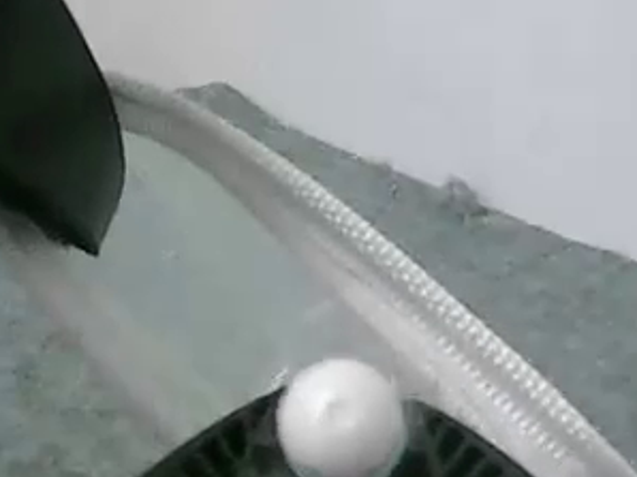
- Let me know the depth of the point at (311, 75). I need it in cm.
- Roughly 58.9 centimetres.
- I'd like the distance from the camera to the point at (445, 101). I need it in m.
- Approximately 0.512 metres.
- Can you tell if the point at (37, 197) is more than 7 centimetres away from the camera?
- yep
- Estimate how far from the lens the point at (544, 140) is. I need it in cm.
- Maybe 47.0 centimetres.
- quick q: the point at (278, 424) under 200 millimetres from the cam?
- yep
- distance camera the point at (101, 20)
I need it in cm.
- Roughly 75.6 centimetres.
